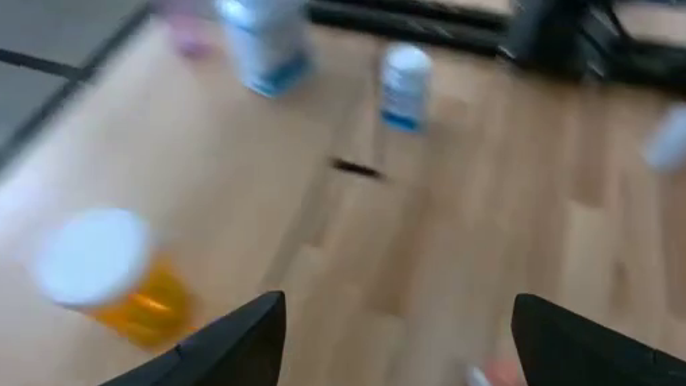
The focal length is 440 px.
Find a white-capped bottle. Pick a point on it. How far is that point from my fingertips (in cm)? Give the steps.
Where the fingertips would meet: at (409, 314), depth: about 11.0 cm
White-capped bottle: at (262, 16), depth: about 26.8 cm
Ahead = object depth - fingertip depth = 26.8 - 11.0 = 15.8 cm
Right of the fingertips: about -7.5 cm
Down from the fingertips: about -15.5 cm
Distance = sqrt(ahead^2 + right^2 + down^2) = sqrt(15.8^2 + (-7.5)^2 + (-15.5)^2) = 23.4 cm
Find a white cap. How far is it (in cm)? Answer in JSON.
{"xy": [97, 253], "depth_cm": 17.8}
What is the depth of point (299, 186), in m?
0.272
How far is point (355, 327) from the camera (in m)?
0.380
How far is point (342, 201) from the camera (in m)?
0.449
